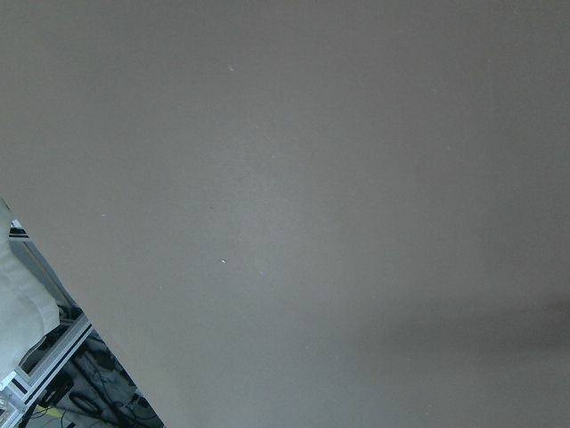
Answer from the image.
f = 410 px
Question: Along the viewing direction, how far away is pixel x=102, y=175?
Answer: 369 millimeters

Question: Along the viewing direction, how far away is pixel x=28, y=35?
Answer: 314 millimeters

Question: Along the viewing direction, how far away is pixel x=550, y=202?
Answer: 258 millimeters

